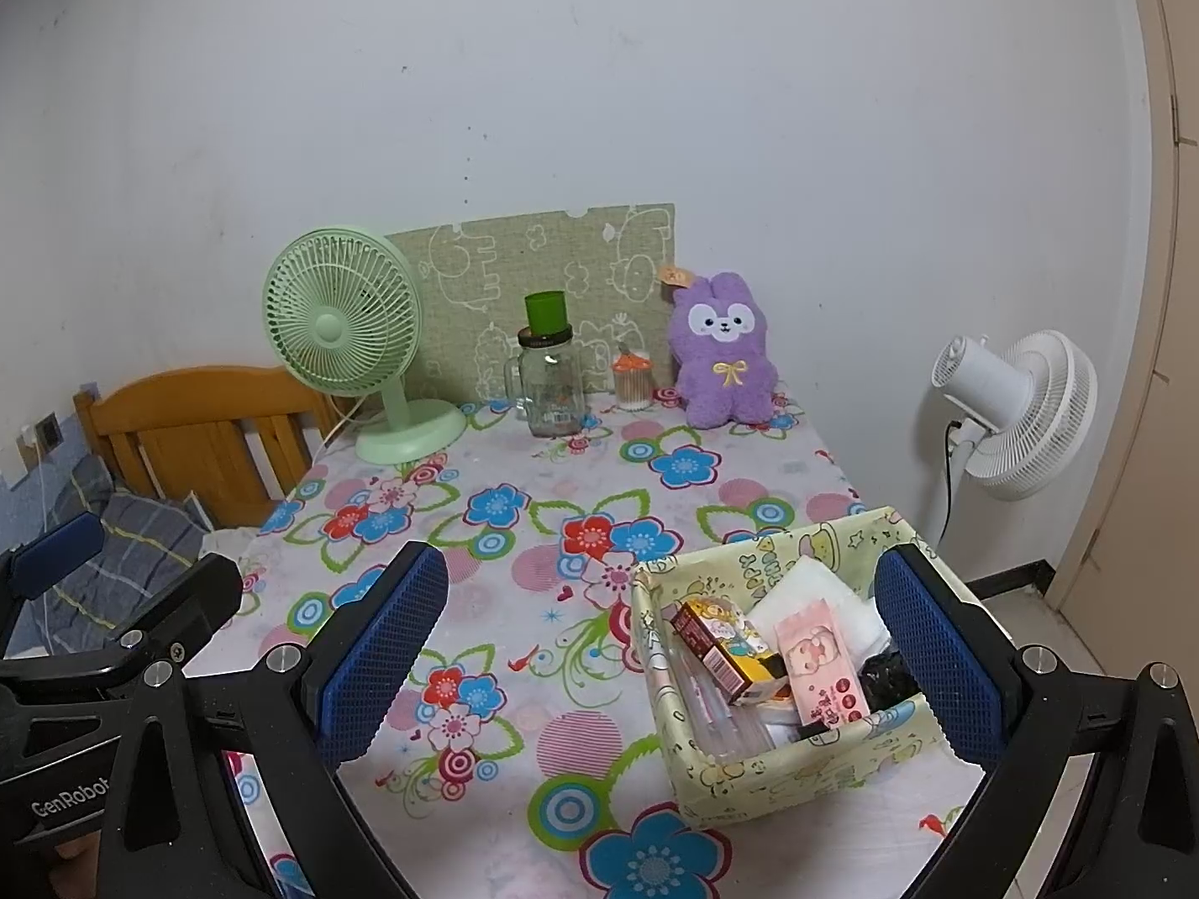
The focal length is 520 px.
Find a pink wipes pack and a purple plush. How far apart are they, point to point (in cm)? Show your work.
Pink wipes pack: pixel (824, 683), depth ≈ 25.7 cm
Purple plush: pixel (717, 330), depth ≈ 68.3 cm
Gap across the image ≈ 25.7 cm
Depth gap = 68.3 − 25.7 = 42.6 cm
Total distance = √(gap across the image² + depth gap²) = √(25.7² + 42.6²) = 49.8 cm
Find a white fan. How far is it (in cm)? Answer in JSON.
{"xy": [1030, 402], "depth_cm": 64.2}
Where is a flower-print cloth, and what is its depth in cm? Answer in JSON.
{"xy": [512, 781], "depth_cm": 25.8}
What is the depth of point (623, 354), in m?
0.715
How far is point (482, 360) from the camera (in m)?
0.781
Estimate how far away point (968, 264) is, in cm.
76.7
